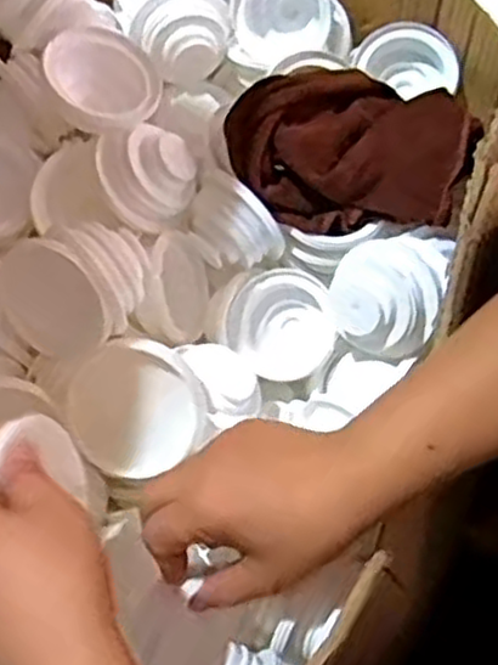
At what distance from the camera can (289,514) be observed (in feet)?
1.285

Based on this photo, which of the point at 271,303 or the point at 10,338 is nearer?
the point at 10,338

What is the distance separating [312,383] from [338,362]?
0.023 meters

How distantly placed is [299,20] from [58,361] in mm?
315

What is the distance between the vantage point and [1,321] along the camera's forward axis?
52.5 centimetres

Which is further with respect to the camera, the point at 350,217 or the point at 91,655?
the point at 350,217

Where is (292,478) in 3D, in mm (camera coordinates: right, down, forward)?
(20, 68, 396)

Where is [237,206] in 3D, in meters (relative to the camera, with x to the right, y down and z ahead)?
(-0.007, -0.079, 0.534)

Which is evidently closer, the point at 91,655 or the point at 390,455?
the point at 91,655

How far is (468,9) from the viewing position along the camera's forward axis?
563mm

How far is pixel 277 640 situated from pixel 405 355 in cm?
18.3

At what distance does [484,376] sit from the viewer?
1.231ft

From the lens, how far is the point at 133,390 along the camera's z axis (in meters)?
0.514

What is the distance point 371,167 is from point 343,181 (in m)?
0.020

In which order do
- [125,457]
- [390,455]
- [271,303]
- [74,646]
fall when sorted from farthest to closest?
[271,303] > [125,457] > [390,455] > [74,646]

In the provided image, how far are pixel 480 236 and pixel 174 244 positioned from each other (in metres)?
0.208

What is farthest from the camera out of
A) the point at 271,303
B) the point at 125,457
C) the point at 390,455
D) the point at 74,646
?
the point at 271,303

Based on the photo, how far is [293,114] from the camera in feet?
1.753

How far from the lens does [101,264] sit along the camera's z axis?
0.492 metres

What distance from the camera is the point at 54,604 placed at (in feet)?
1.089

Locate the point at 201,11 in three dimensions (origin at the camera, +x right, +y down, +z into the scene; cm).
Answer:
(-3.3, -22.6, 60.1)

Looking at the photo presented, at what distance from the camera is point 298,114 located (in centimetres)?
53.4

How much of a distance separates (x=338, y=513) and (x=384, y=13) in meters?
0.390
